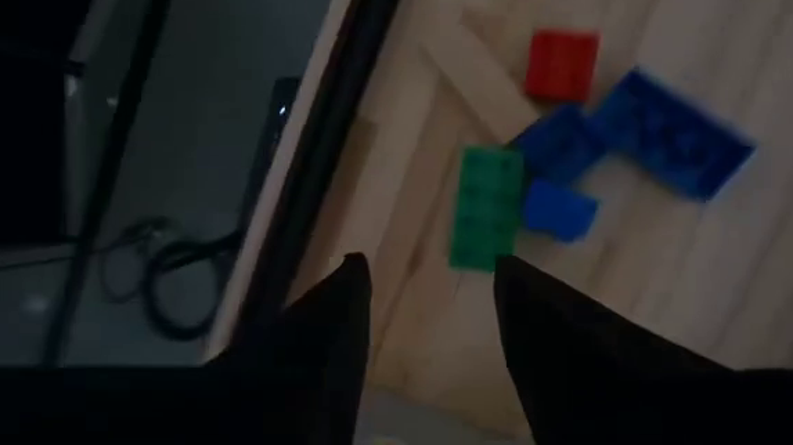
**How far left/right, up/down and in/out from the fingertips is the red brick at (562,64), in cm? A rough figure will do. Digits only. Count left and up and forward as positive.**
-7, 4, 13

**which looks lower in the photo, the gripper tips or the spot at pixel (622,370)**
the spot at pixel (622,370)

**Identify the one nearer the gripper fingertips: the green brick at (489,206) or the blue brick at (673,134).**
green brick

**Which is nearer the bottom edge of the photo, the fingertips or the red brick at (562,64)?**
the fingertips

